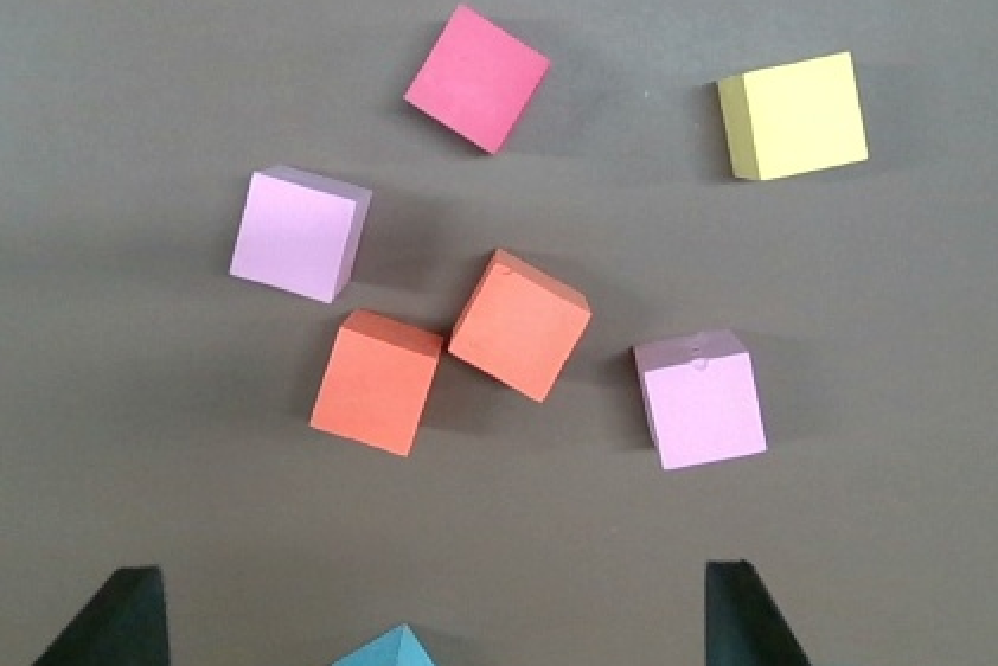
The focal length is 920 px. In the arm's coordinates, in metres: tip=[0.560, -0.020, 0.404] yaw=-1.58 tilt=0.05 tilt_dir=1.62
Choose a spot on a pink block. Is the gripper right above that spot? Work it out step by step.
Pink block: at (480, 77)
Where the gripper would land: (506, 273)
Gap right in the image ≈ -0.013 m
Gap up in the image ≈ 0.107 m
Image right, in the arm's axes = (cos(yaw), sin(yaw)) = (cos(-1.58), sin(-1.58)) = (-0.009, -1.000)
Image up, in the arm's axes = (-sin(yaw), cos(yaw)) = (1.000, -0.009)
Move = gap right × image right + gap up × image up = -0.013 × (-0.009, -1.000) + 0.107 × (1.000, -0.009) = (0.107, 0.012) m
Target = tip + move = (0.560, -0.020) + (0.107, 0.012) = (0.667, -0.008) m
Distance to move = √(0.107² + 0.012²) = 0.108 m
Lined up (within 0.02 m)? 0.108 ≥ 0.02, so no
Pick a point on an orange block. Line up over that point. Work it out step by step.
Orange block: at (522, 321)
Where the gripper would land: (506, 273)
Gap right in the image ≈ 0.009 m
Gap up in the image ≈ -0.027 m
Image right, in the arm's axes = (cos(yaw), sin(yaw)) = (cos(-1.58), sin(-1.58)) = (-0.009, -1.000)
Image up, in the arm's axes = (-sin(yaw), cos(yaw)) = (1.000, -0.009)
Move = gap right × image right + gap up × image up = 0.009 × (-0.009, -1.000) + (-0.027) × (1.000, -0.009) = (-0.027, -0.009) m
Target = tip + move = (0.560, -0.020) + (-0.027, -0.009) = (0.533, -0.029) m
Distance to move = √((-0.027)² + (-0.009)²) = 0.028 m
Lined up before moving (within 0.02 m)? 0.028 ≥ 0.02, so no
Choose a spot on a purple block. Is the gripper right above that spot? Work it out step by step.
Purple block: at (695, 378)
Where the gripper would land: (506, 273)
Gap right in the image ≈ 0.106 m
Gap up in the image ≈ -0.060 m
Image right, in the arm's axes = (cos(yaw), sin(yaw)) = (cos(-1.58), sin(-1.58)) = (-0.009, -1.000)
Image up, in the arm's axes = (-sin(yaw), cos(yaw)) = (1.000, -0.009)
Move = gap right × image right + gap up × image up = 0.106 × (-0.009, -1.000) + (-0.060) × (1.000, -0.009) = (-0.061, -0.105) m
Target = tip + move = (0.560, -0.020) + (-0.061, -0.105) = (0.499, -0.125) m
Distance to move = √((-0.061)² + (-0.105)²) = 0.121 m
Lined up (within 0.02 m)? 0.121 ≥ 0.02, so no
